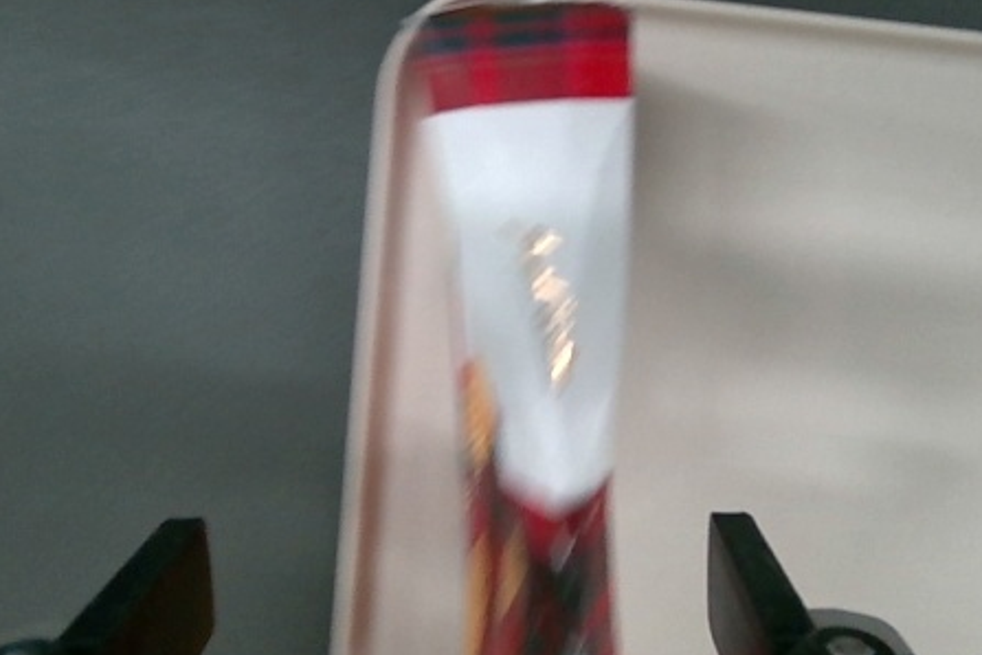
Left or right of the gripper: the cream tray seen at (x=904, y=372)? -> right
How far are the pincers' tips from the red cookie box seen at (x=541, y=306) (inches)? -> 1.8
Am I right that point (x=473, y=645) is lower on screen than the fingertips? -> yes
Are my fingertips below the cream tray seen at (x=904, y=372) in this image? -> yes
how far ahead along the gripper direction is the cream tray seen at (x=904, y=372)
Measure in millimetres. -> 99
